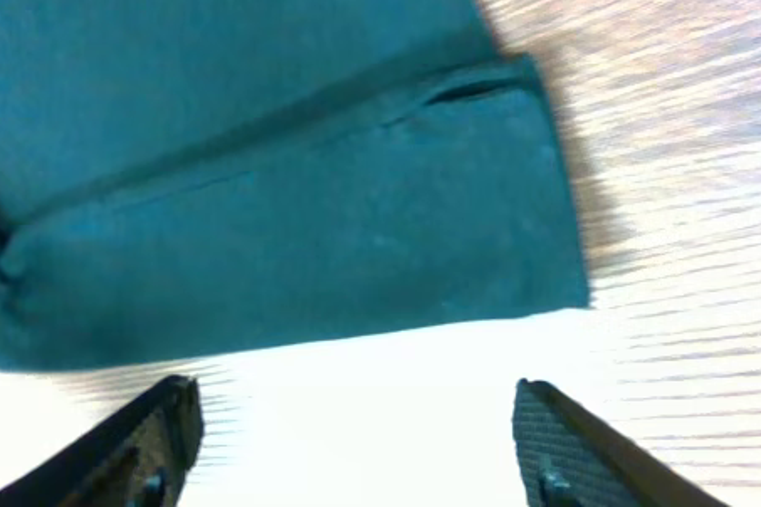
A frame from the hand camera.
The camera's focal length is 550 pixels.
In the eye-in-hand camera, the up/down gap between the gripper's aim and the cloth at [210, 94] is 16 mm up.
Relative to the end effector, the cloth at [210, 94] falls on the left.
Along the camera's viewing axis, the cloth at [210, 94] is 237 mm out.
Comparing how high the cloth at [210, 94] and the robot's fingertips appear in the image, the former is higher.
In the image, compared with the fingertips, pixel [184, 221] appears higher.
